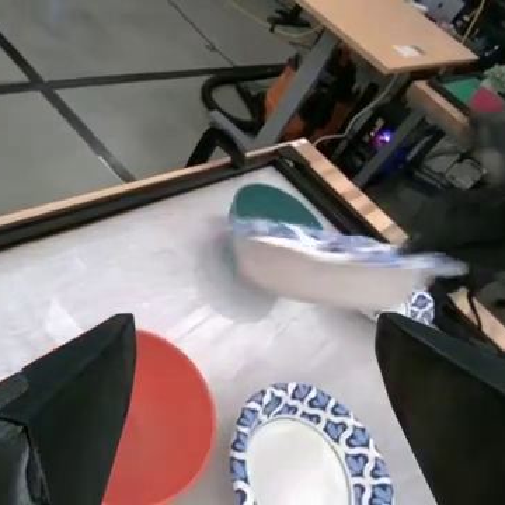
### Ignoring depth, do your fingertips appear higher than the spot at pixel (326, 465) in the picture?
yes

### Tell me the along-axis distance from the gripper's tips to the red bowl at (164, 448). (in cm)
approx. 23.0 cm

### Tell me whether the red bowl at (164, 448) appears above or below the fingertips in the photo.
below

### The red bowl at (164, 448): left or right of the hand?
left

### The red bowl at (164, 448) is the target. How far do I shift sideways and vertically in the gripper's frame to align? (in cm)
5.6 cm left, then 24.8 cm down

